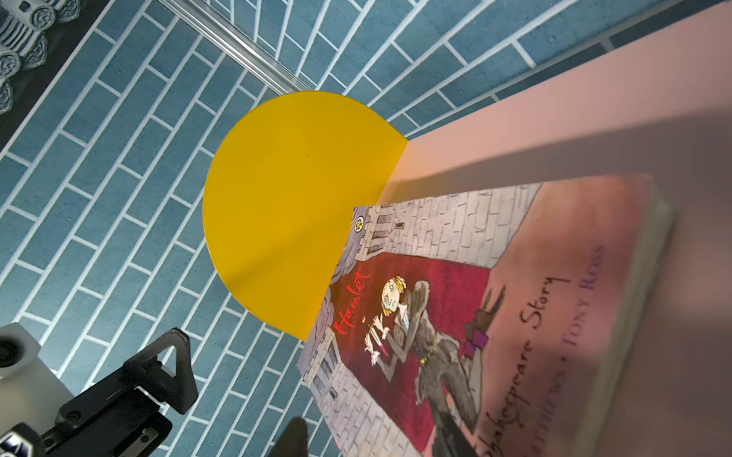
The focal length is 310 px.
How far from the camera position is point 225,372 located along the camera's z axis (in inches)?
22.13

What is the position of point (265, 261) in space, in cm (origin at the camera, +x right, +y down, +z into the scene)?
(-8.3, 2.6, 25.2)

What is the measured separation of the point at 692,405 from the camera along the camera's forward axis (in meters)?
0.07

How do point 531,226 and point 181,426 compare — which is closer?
point 531,226

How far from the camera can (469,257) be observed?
0.13 metres

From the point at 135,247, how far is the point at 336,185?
435 millimetres

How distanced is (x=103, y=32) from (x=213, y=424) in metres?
0.64

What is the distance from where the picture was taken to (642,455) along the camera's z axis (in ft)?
0.23

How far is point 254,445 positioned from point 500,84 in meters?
0.70

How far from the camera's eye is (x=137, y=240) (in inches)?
20.11

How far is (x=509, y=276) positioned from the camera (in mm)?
111

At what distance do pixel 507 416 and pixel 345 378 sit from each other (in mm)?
107

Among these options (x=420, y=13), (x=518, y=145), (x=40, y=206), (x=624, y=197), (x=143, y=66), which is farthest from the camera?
(x=143, y=66)

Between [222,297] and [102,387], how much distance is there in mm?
350

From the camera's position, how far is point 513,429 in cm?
8.6

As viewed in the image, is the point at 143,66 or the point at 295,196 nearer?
the point at 295,196

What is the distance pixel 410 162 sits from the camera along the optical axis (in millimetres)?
270

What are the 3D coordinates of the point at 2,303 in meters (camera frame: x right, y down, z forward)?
(-0.537, 0.103, 0.443)

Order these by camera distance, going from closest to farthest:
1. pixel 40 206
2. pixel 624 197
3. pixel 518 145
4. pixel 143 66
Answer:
pixel 624 197 → pixel 518 145 → pixel 40 206 → pixel 143 66

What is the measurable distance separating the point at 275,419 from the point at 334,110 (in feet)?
1.90

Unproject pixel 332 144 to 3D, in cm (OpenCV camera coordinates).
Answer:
(-2.9, -6.7, 27.2)

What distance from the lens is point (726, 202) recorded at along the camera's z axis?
0.274ft

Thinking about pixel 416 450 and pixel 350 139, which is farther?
pixel 350 139
